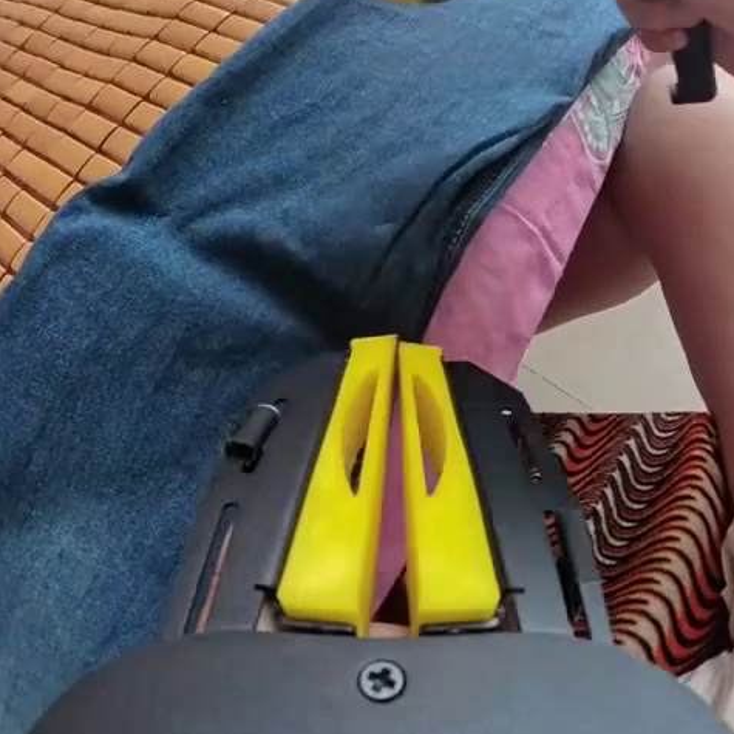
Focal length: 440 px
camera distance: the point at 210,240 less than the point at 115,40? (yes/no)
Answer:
yes
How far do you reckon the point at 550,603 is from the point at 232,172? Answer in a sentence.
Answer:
A straight line from the point at 550,603 to the point at 232,172 would be 0.28 m long.
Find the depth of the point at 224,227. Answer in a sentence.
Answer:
The distance between the lens and the point at 224,227 is 0.25 m.
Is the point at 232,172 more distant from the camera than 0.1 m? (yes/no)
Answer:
yes
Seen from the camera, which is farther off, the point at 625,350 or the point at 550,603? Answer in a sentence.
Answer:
For the point at 625,350 versus the point at 550,603, the deeper object is the point at 625,350.
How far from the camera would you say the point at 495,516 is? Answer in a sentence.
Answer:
The point at 495,516 lies at roughly 0.07 m from the camera.
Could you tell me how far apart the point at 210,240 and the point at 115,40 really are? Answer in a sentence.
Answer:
From the point at 210,240 to the point at 115,40 it is 0.28 m.
